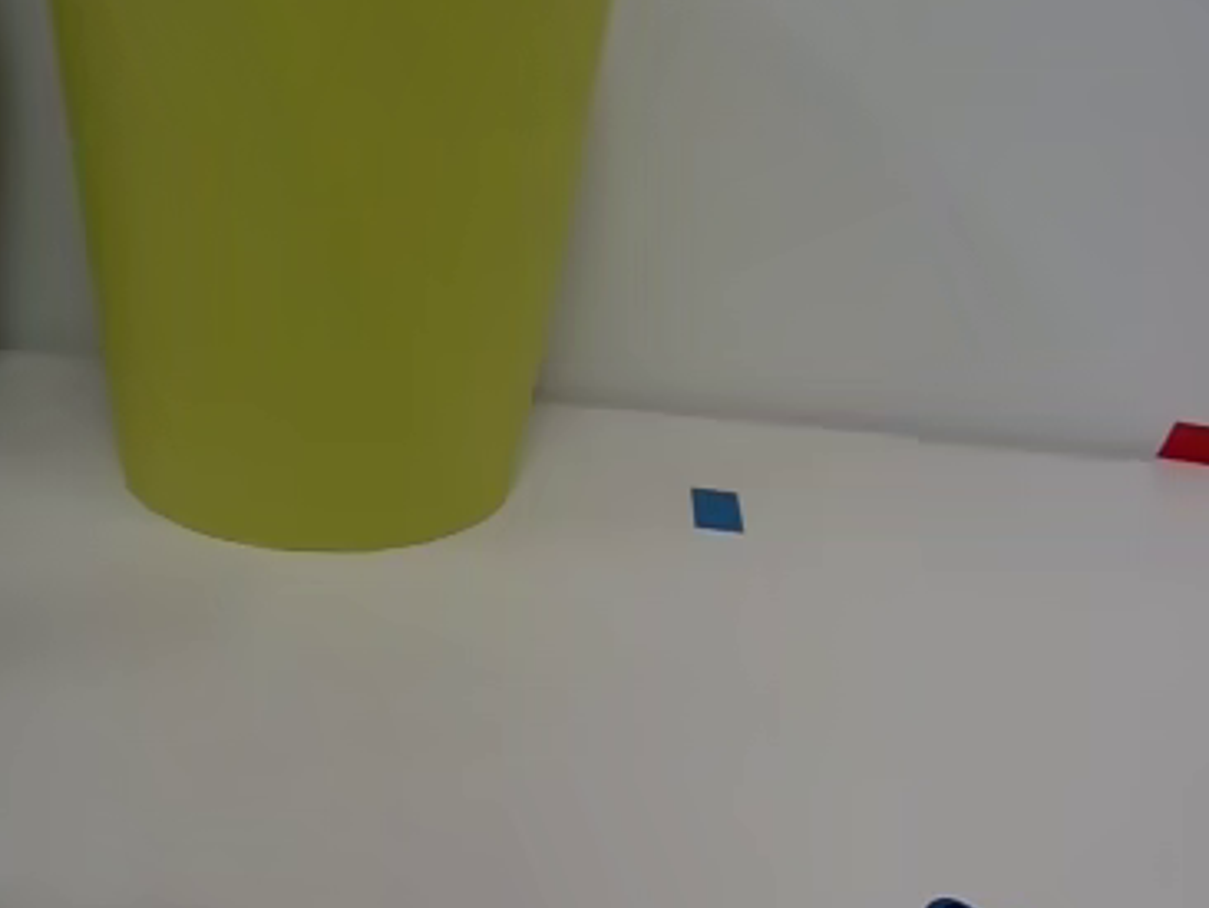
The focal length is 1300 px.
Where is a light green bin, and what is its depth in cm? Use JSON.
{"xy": [328, 146], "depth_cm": 38.0}
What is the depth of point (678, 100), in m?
0.539
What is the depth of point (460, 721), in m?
0.377
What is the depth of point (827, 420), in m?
0.608
